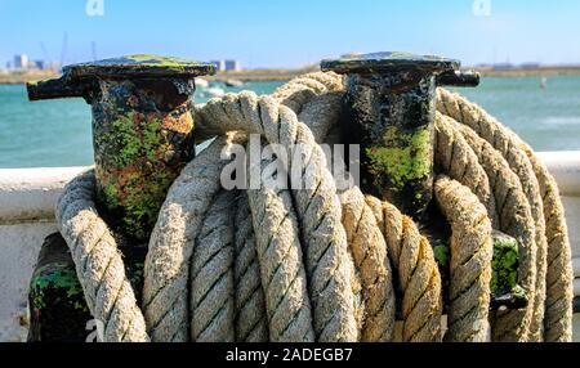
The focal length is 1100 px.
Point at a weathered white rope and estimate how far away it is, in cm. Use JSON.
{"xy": [328, 239], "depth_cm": 132.3}
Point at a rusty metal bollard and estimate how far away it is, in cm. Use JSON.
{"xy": [120, 171], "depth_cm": 142.6}
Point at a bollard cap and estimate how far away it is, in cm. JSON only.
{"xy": [117, 71], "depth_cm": 138.3}
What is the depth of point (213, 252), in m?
1.348
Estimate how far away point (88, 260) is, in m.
1.322
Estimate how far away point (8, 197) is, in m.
1.789
